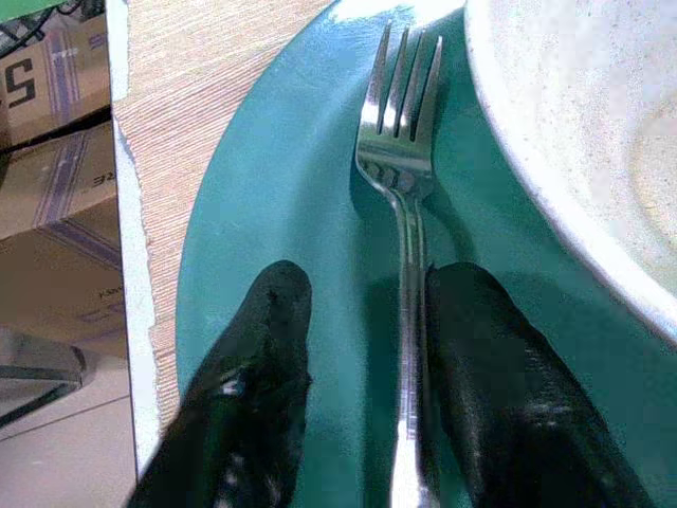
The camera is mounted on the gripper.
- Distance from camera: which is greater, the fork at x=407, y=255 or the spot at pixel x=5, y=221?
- The spot at pixel x=5, y=221
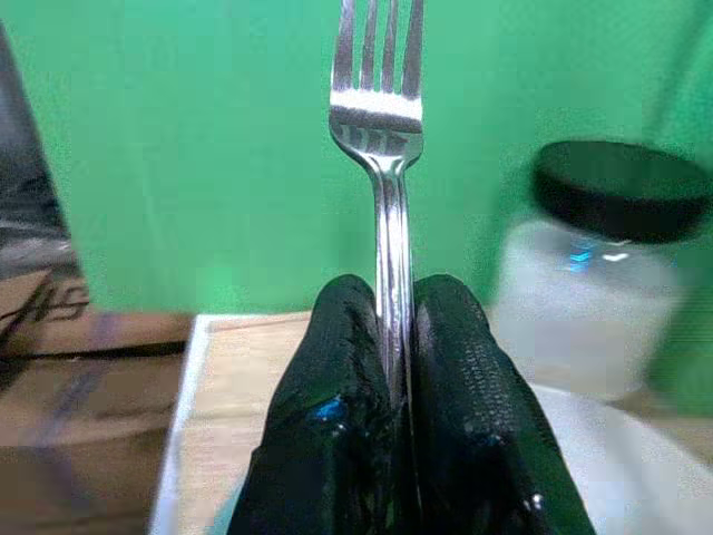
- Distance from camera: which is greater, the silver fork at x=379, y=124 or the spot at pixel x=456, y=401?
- The silver fork at x=379, y=124
